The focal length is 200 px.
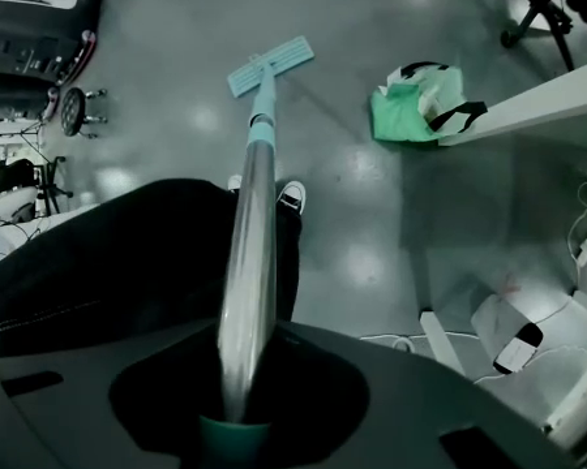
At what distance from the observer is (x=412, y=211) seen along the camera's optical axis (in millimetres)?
714

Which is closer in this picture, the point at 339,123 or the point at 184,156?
the point at 339,123

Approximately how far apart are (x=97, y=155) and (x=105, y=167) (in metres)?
0.154

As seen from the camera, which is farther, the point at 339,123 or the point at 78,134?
the point at 78,134

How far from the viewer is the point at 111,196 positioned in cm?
95.9

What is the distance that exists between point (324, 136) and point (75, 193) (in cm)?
211.0

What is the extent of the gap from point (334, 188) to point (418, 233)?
0.369m

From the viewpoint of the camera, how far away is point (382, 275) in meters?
0.798

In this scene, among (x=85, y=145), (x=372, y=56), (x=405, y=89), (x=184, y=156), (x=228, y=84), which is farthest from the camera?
(x=85, y=145)

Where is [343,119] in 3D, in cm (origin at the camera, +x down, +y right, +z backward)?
(-41.2, 19.8, -65.9)

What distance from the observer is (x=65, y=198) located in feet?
3.702

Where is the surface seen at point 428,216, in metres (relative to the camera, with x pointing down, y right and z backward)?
(-0.059, 0.517, -0.710)

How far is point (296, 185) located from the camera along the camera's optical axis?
70.8 centimetres

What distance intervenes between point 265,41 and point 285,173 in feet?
1.901

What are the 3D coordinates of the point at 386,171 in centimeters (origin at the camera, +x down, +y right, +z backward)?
(-22.2, 34.6, -69.0)

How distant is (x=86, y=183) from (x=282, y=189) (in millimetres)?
1622

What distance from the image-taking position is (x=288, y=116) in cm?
68.3

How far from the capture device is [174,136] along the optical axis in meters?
0.769

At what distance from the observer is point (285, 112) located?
680 mm

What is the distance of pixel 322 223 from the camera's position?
779 millimetres

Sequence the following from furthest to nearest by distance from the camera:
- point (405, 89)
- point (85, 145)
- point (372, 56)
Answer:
point (85, 145) → point (372, 56) → point (405, 89)

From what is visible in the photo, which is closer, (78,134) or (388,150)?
(388,150)

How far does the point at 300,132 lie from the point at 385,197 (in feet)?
1.297
